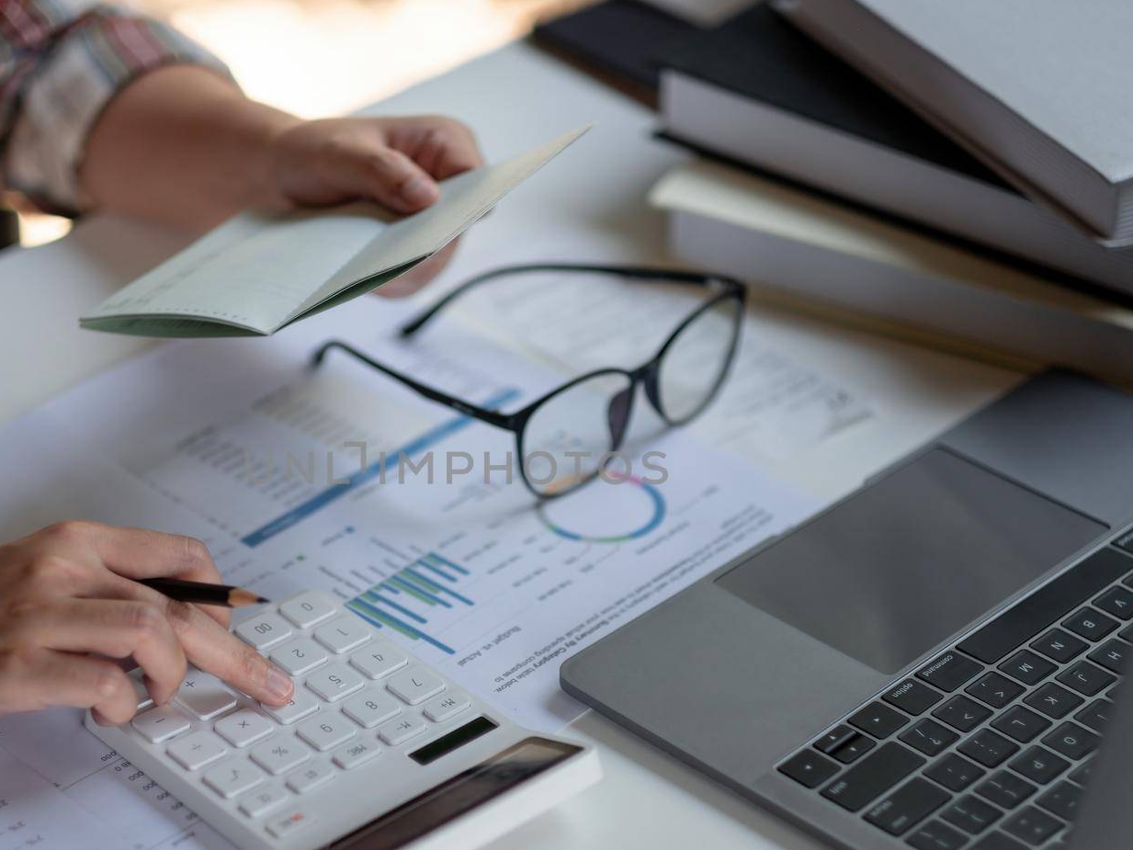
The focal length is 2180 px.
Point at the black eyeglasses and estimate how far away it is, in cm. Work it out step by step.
Pixel: (600, 395)
Endpoints: (315, 363), (736, 345)
Size in pixels = sqrt((736 - 315)^2 + (363 - 345)^2) = 421 px
Actual size: about 17.7 cm
Depth = focal length * actual size / size in pixels = 2180 * 17.7 / 421 = 91.7 cm
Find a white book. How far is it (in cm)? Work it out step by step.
Pixel: (302, 259)
Endpoints: (82, 325), (589, 127)
Size in pixels = sqrt((589 - 82)^2 + (325 - 127)^2) = 544 px
Actual size: about 21.7 cm
Depth = focal length * actual size / size in pixels = 2180 * 21.7 / 544 = 87.0 cm
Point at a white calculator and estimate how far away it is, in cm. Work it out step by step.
Pixel: (346, 759)
Endpoints: (85, 715), (589, 785)
Size in pixels = sqrt((589 - 85)^2 + (785 - 715)^2) = 509 px
Actual size: about 17.3 cm
Depth = focal length * actual size / size in pixels = 2180 * 17.3 / 509 = 74.1 cm
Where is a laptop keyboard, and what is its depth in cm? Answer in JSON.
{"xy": [999, 722], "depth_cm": 74.4}
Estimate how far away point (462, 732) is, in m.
0.751
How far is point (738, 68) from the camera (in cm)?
102.0
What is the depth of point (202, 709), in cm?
76.2
